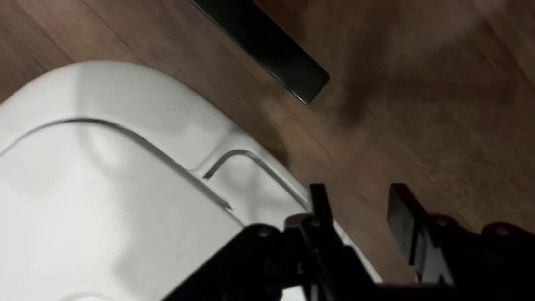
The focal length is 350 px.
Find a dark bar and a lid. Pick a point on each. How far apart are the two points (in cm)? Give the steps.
Dark bar: pixel (276, 53), depth ≈ 73.5 cm
Lid: pixel (73, 193), depth ≈ 20.8 cm
Difference across the image ≈ 27.7 cm
Depth difference = 73.5 − 20.8 = 52.7 cm
Distance = √(difference across the image² + depth difference²) = √(27.7² + 52.7²) = 59.5 cm
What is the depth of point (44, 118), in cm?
20.5
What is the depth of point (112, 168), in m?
0.210
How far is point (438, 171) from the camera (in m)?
0.912
